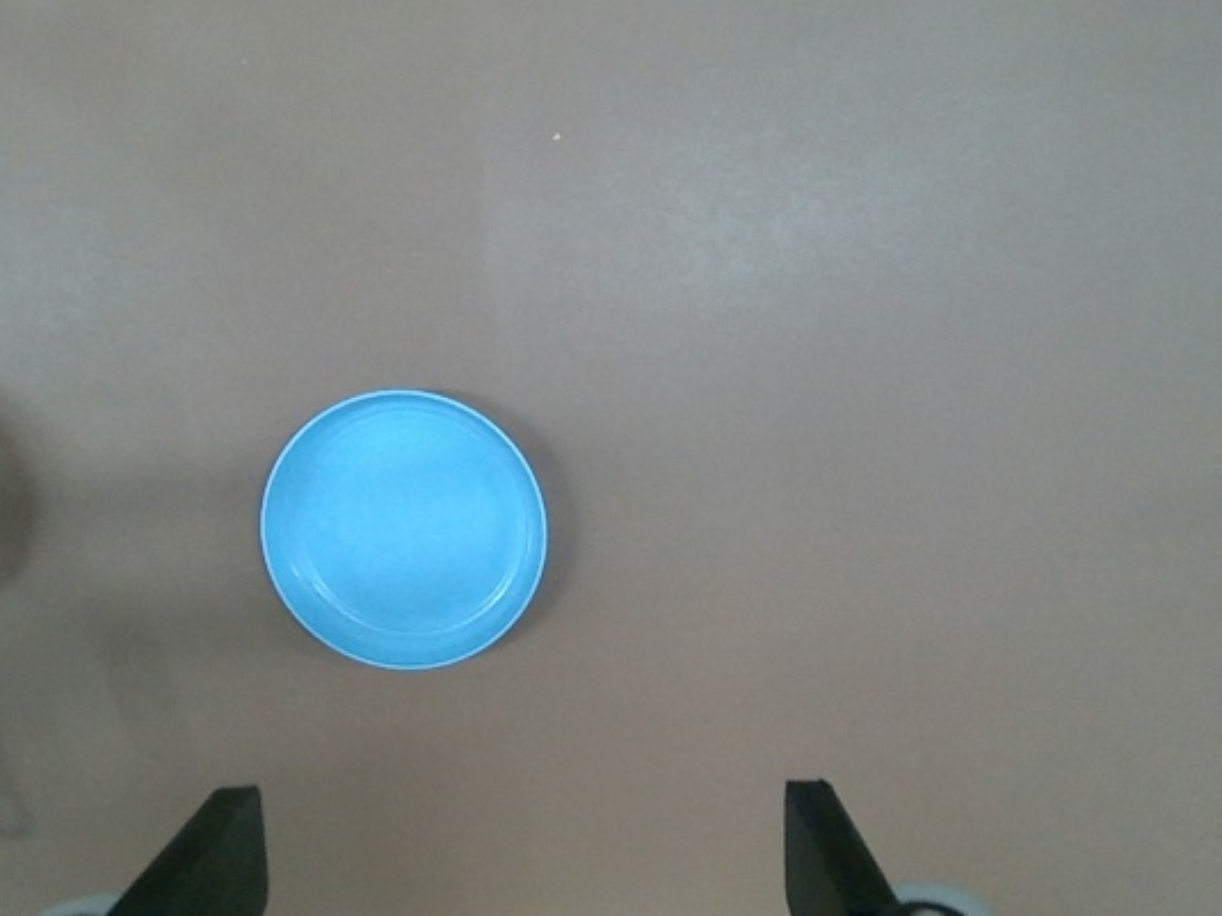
Operator: How wide is the plate at x=407, y=531 from the gripper's point of view? Use meters.
Robot: About 0.197 m.
Operator: How far back from the lens is the plate at x=407, y=531? Use meters.
Robot: Estimated at 0.623 m.
